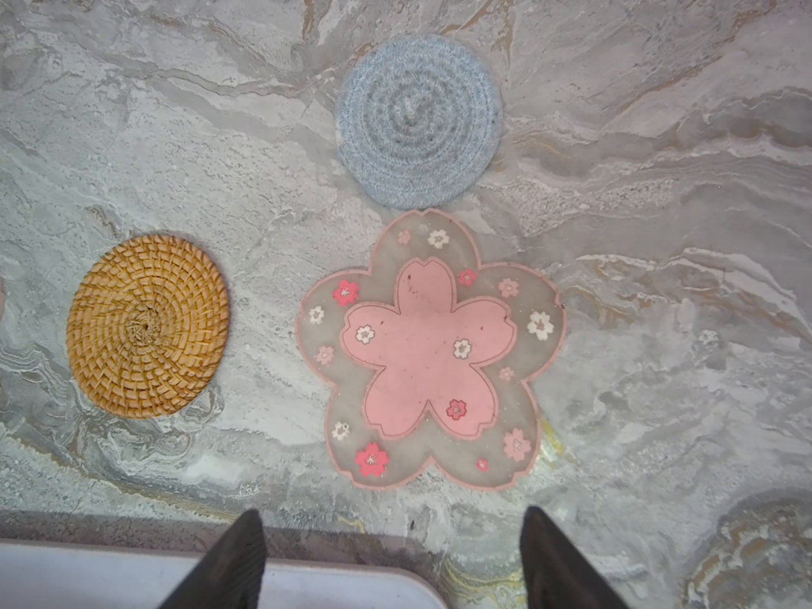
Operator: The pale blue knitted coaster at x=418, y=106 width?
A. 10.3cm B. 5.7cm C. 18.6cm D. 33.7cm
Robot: A
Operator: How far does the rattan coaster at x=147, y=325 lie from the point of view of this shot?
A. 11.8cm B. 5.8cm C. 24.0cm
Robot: C
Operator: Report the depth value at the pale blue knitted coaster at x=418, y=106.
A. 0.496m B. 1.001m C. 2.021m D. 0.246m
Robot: D
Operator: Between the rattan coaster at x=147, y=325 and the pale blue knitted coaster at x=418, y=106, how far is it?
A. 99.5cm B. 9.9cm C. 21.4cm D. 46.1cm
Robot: C
